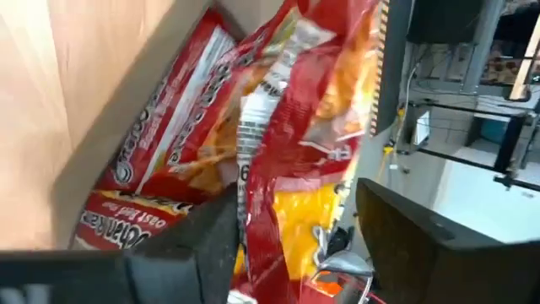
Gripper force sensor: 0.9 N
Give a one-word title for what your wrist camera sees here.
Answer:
Packets
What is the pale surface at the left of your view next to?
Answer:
A box of red packets
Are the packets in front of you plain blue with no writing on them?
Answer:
No, the packets are mainly red and have printed writing on them.
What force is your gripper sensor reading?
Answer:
0.9 N
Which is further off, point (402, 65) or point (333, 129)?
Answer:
point (402, 65)
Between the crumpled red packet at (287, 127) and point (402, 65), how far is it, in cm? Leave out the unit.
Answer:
273.0
